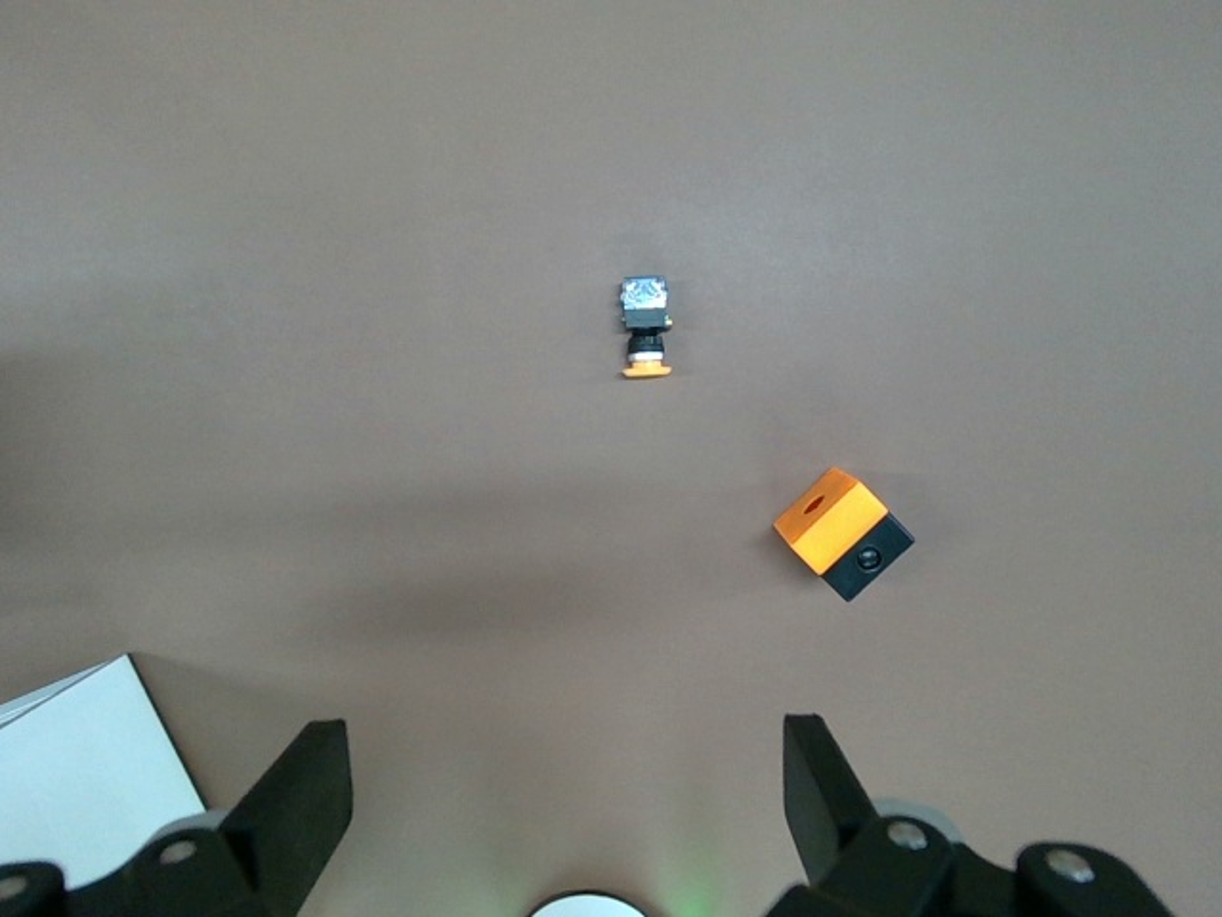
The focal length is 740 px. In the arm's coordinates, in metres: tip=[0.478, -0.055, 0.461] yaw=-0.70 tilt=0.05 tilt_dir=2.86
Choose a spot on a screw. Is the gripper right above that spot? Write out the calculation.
Screw: pixel (1062, 860)
Where the gripper would land: (622, 457)
Offset right in the picture ≈ 0.072 m
Offset up in the picture ≈ 0.015 m (measured in the arm's xy plane; from this camera angle, the point appears below the landing spot)
Picture right, in the arm's axes = (cos(yaw), sin(yaw)) = (cos(-0.70), sin(-0.70)) = (0.765, -0.644)
Picture up, in the arm's axes = (-sin(yaw), cos(yaw)) = (0.644, 0.765)
Move = offset right × picture right + offset up × picture up = 0.072 × (0.765, -0.644) + 0.015 × (0.644, 0.765) = (0.065, -0.035) m
New position = tip + move = (0.478, -0.055) + (0.065, -0.035) = (0.543, -0.090) m
Length of the move = √(0.065² + (-0.035)²) = 0.074 m
Lined up (within 0.02 m)? 0.074 ≥ 0.02, so no
